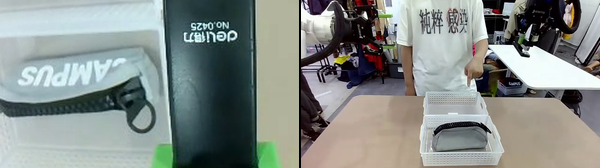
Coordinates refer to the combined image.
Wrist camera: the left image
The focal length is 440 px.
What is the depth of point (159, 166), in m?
0.13
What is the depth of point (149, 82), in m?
0.55
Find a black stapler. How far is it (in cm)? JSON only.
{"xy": [209, 124], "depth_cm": 12.4}
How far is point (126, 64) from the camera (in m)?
0.51
